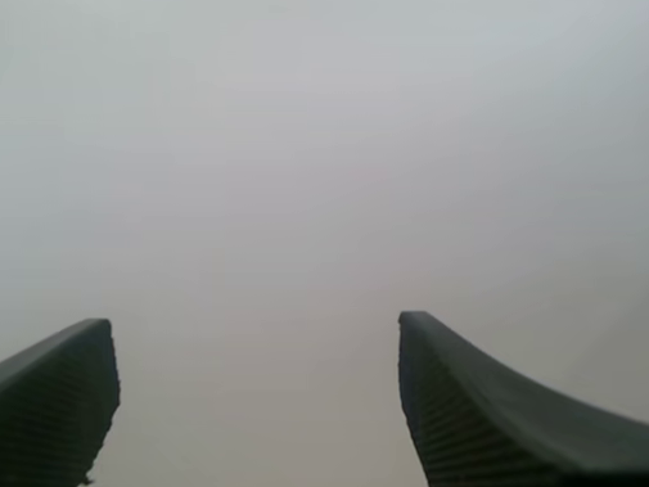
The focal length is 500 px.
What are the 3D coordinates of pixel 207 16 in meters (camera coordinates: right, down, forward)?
(-0.133, -0.259, 0.554)

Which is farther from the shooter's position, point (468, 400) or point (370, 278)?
point (370, 278)

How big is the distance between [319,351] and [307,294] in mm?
62

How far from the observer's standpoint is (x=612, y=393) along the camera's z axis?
514 millimetres

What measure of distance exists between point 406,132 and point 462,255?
0.140 meters

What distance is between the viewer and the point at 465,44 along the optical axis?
1.695 ft

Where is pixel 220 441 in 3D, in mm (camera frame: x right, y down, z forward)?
(-113, 215, 547)

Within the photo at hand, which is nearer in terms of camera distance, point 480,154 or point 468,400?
point 468,400

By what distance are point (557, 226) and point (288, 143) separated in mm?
293

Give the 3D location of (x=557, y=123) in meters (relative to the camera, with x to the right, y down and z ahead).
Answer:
(0.237, -0.122, 0.507)

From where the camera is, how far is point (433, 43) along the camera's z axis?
0.523m

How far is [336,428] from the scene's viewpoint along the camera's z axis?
53.8cm

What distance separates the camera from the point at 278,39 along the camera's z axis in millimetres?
545

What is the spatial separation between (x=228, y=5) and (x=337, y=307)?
1.179 feet

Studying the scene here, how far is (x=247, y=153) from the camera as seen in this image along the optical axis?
0.548 metres

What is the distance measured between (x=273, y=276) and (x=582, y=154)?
0.344 metres

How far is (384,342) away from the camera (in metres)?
0.532

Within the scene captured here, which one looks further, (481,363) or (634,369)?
(634,369)

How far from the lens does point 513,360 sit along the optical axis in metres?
0.519

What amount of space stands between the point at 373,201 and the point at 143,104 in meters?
0.284

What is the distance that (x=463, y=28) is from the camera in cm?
51.7
